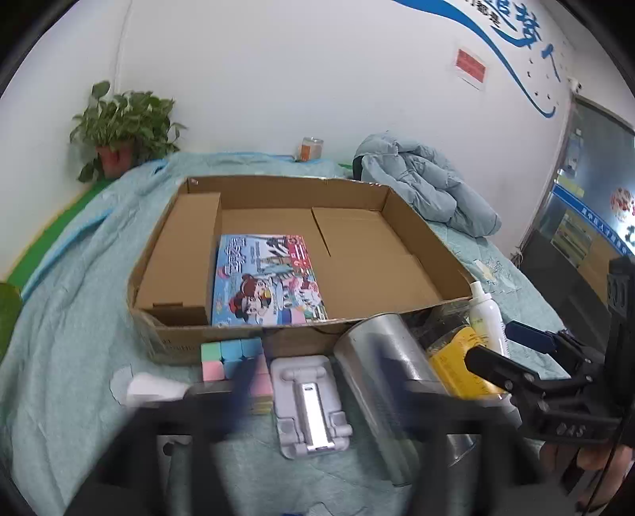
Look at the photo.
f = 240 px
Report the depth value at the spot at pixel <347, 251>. 435 mm
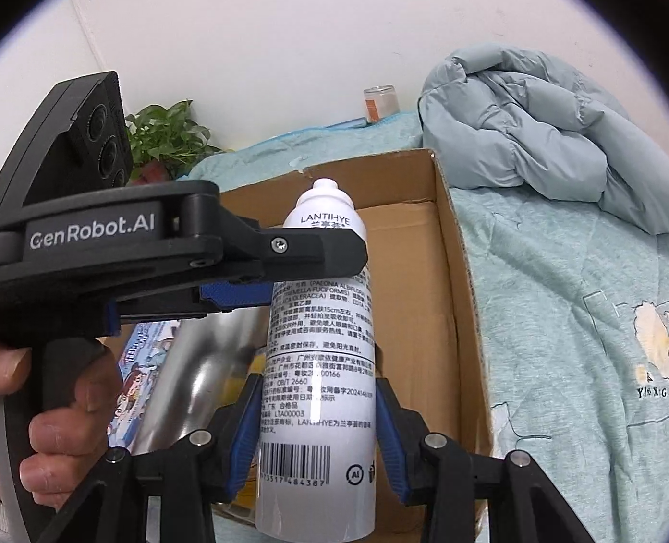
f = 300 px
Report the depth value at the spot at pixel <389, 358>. 223 mm
